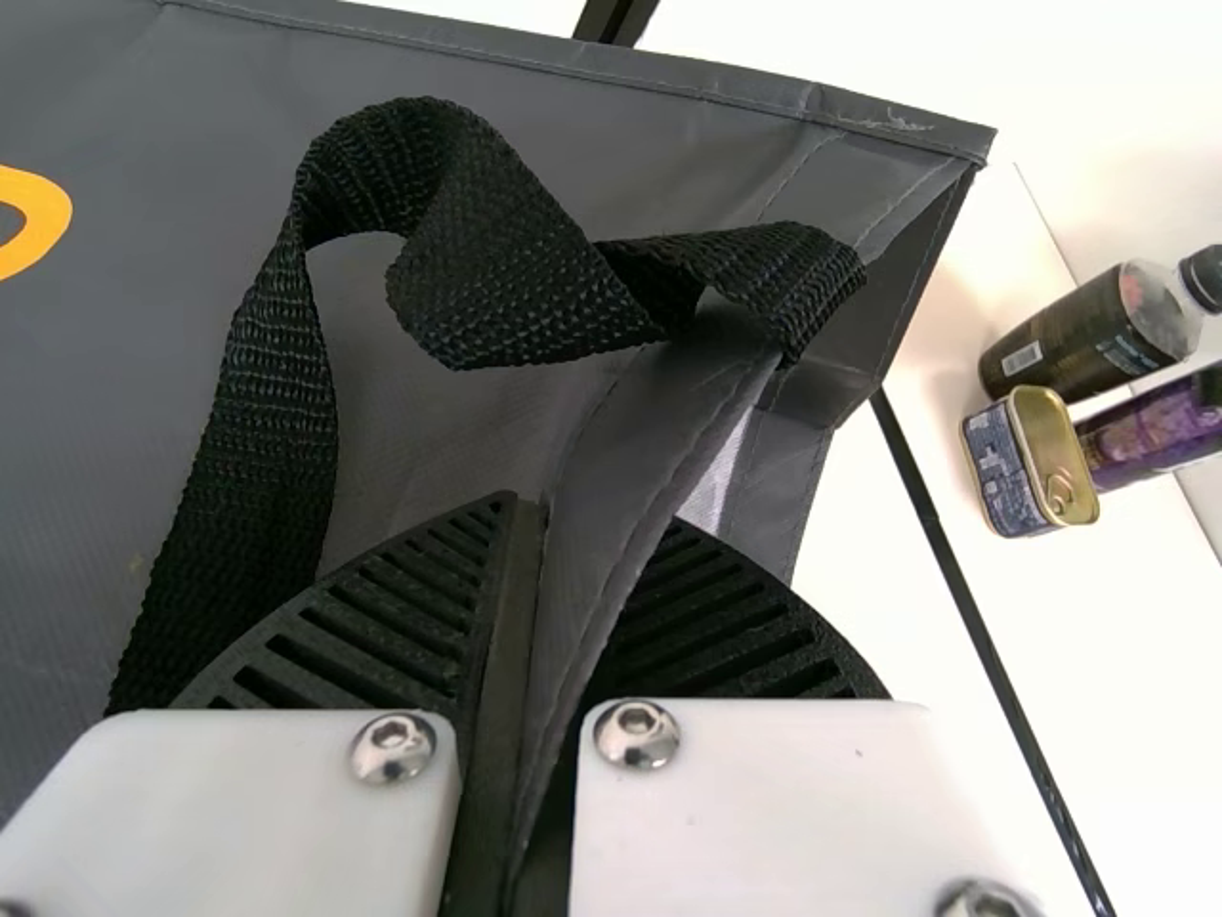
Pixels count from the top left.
How far into the scene is the can located at (1024,449), counting from the camera?
[a] 261 millimeters
[b] 494 millimeters

[b] 494 millimeters

Find the true width of the can located at (1024,449).
[a] 21 millimeters
[b] 38 millimeters
[c] 133 millimeters
[d] 71 millimeters

[d] 71 millimeters

